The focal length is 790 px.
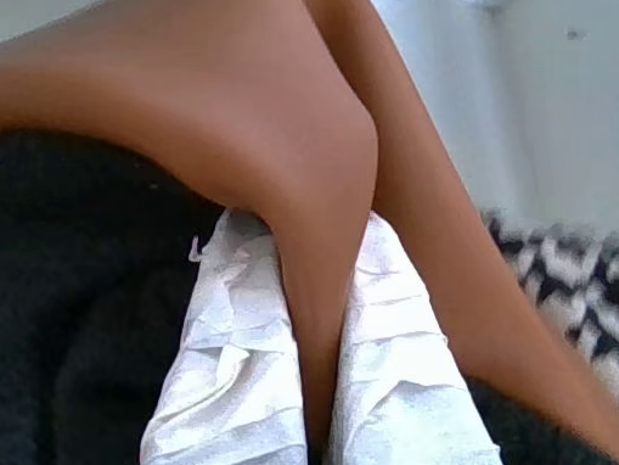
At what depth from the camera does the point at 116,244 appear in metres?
0.140

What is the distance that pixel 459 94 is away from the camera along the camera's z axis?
3.245 feet

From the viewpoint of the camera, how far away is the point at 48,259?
14.0cm

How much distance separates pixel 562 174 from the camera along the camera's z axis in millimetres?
837

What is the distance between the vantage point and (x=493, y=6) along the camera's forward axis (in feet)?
3.155

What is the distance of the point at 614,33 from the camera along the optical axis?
0.805m

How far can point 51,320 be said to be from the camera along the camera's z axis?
0.459 feet

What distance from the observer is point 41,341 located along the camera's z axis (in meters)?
0.139

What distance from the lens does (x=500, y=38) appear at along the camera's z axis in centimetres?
94.2
